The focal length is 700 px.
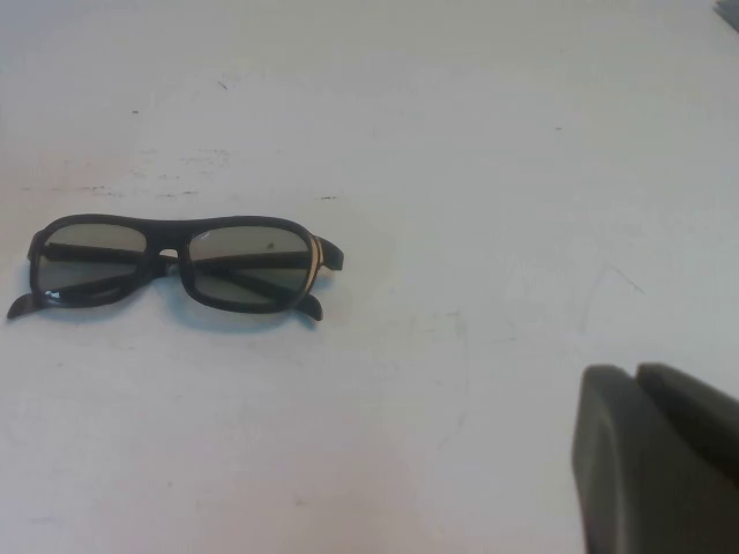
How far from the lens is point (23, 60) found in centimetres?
52.6

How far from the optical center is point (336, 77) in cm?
49.0

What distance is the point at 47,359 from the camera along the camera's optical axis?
310 mm

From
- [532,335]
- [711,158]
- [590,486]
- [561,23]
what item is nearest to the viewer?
[590,486]

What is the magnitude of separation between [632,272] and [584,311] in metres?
0.038

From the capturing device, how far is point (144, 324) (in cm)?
32.4

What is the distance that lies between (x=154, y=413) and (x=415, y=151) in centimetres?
22.3

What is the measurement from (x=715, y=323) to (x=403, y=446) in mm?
154

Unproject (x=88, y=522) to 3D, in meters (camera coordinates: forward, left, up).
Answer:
(0.252, 0.099, -0.082)

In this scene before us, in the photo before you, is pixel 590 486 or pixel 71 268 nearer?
pixel 590 486

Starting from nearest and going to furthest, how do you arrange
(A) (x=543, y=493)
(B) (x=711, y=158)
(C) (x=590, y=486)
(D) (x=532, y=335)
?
(C) (x=590, y=486) < (A) (x=543, y=493) < (D) (x=532, y=335) < (B) (x=711, y=158)

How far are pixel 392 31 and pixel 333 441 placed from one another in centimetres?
37.4

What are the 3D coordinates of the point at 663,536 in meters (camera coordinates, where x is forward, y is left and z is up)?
(0.065, -0.027, -0.022)

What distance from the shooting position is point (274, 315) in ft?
1.069

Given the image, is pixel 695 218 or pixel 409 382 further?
pixel 695 218

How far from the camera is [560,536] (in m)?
0.244

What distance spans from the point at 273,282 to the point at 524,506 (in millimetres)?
146

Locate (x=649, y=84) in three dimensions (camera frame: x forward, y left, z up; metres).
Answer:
(0.469, -0.187, 0.138)

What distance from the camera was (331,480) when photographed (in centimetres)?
26.1

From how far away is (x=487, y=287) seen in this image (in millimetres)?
336

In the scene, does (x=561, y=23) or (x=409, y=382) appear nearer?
(x=409, y=382)

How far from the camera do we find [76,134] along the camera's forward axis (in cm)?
44.8

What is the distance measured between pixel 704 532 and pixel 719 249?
32.3 cm
